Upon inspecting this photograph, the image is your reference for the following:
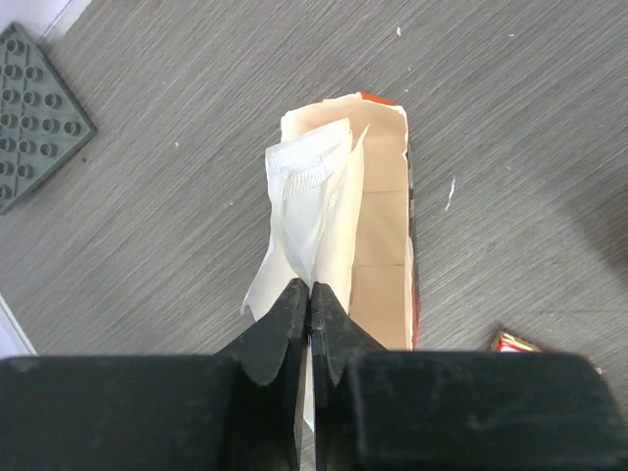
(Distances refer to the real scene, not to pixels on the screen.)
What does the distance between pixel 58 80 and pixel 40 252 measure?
0.558 ft

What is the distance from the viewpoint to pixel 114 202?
39.5cm

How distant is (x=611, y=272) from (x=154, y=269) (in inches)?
14.24

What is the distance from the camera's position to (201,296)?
376mm

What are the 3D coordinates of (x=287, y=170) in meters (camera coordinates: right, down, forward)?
(-0.010, -0.024, 0.159)

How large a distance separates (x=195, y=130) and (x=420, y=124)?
187 millimetres

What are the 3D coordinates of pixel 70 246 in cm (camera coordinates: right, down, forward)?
(-24.0, 1.1, 41.5)

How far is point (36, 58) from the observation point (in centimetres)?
39.2

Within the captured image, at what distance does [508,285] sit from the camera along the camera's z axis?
0.984 feet

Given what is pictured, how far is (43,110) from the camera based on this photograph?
39.4 cm

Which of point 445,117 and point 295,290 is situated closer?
point 295,290

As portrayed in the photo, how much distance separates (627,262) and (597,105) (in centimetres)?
10.5

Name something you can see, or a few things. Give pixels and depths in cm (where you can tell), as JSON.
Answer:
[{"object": "open box", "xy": [384, 246]}, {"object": "white coffee filter", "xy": [311, 196], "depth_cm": 15.4}]

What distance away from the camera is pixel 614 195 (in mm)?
275

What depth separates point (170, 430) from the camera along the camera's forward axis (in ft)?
0.099

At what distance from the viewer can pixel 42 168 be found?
1.303ft

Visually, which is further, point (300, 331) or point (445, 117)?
point (445, 117)

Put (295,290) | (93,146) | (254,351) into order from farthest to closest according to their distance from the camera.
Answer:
(93,146)
(295,290)
(254,351)
